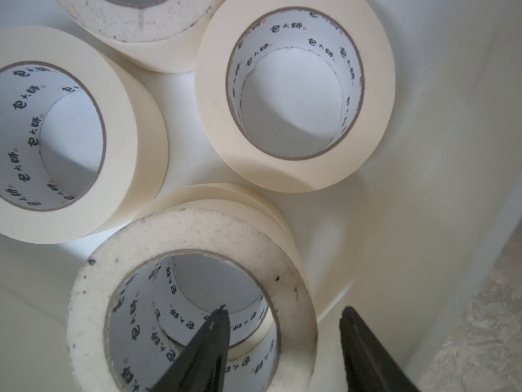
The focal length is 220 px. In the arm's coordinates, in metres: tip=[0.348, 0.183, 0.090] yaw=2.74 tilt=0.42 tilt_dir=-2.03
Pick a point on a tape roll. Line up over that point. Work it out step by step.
Tape roll: at (40, 74)
Going straight down, the gripper lands at: (283, 315)
Offset right in the picture ≈ -0.149 m
Offset up in the picture ≈ 0.116 m
Picture right, in the arm's axes = (cos(yaw), sin(yaw)) = (cos(2.74), sin(2.74)) = (-0.920, 0.391)
Picture up, in the arm's axes = (-sin(yaw), cos(yaw)) = (-0.391, -0.920)
Move = offset right × picture right + offset up × picture up = -0.149 × (-0.920, 0.391) + 0.116 × (-0.391, -0.920) = (0.092, -0.165) m
New position = tip + move = (0.348, 0.183) + (0.092, -0.165) = (0.440, 0.018) m
Length of the move = √(0.092² + (-0.165)²) = 0.189 m
Already lined up (within 0.02 m)? 0.189 ≥ 0.02, so no
